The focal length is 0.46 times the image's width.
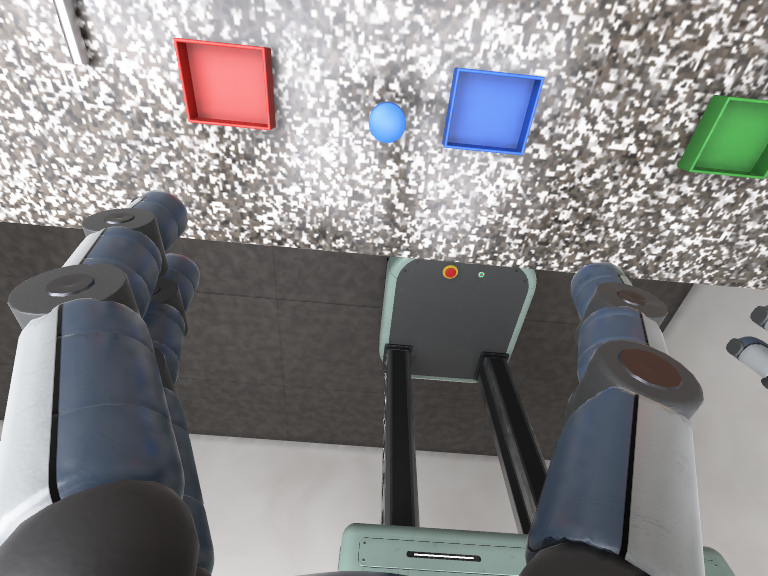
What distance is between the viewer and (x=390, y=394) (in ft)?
3.67

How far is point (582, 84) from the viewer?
1.000 ft

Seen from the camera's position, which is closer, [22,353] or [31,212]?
[22,353]

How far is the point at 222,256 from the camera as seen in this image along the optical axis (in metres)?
1.42

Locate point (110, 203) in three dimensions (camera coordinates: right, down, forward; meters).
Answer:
(-0.277, -0.086, 0.369)

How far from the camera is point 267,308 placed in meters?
1.55

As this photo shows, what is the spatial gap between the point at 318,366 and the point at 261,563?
33.16 inches

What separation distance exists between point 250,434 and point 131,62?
2048mm

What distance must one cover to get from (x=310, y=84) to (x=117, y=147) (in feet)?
0.63

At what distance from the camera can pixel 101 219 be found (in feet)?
0.31

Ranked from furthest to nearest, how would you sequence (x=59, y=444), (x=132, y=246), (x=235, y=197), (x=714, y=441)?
(x=714, y=441) → (x=235, y=197) → (x=132, y=246) → (x=59, y=444)

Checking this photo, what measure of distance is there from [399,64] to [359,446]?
6.741 ft

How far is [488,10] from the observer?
28.0cm

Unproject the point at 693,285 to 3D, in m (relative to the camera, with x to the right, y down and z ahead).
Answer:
(1.228, -0.010, 1.445)

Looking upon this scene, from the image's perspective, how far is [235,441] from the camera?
2.00 metres

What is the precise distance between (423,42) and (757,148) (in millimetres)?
313

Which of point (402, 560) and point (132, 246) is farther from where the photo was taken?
point (402, 560)

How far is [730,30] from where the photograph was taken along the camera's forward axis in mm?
283

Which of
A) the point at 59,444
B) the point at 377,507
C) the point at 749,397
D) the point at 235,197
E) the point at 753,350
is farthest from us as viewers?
the point at 377,507

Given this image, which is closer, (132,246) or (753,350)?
(132,246)

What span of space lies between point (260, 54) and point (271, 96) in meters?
0.03

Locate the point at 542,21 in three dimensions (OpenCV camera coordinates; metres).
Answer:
(0.123, -0.207, 0.283)

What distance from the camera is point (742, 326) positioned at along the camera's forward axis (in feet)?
4.07
